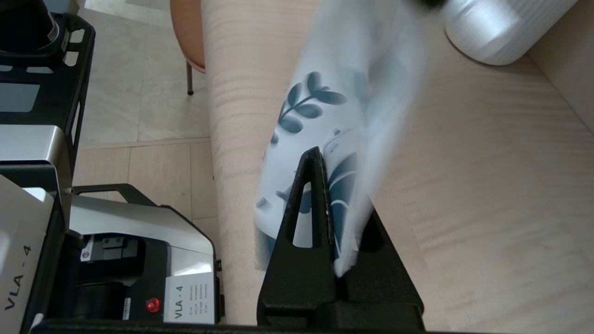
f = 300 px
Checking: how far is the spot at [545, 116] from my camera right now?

That's 0.299 meters.

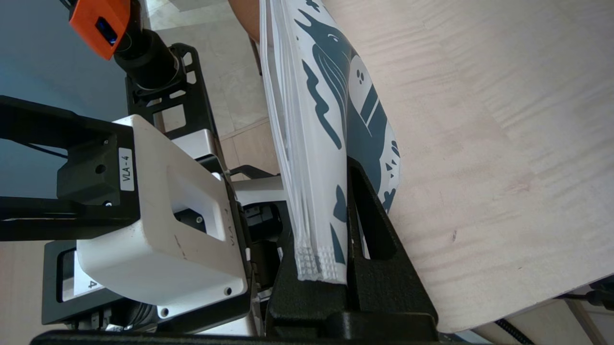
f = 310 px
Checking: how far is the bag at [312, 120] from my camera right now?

That's 0.088 meters.

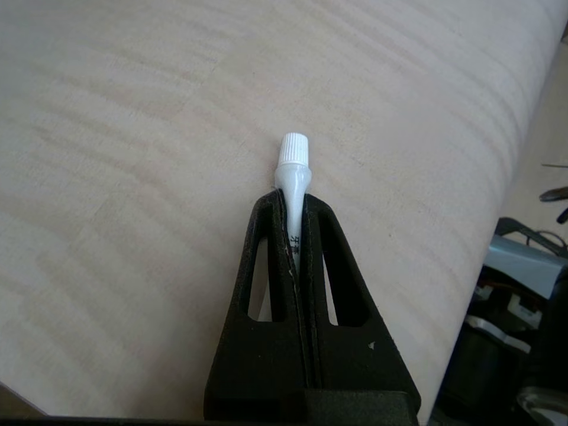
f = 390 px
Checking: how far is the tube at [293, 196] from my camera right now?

That's 0.119 meters.

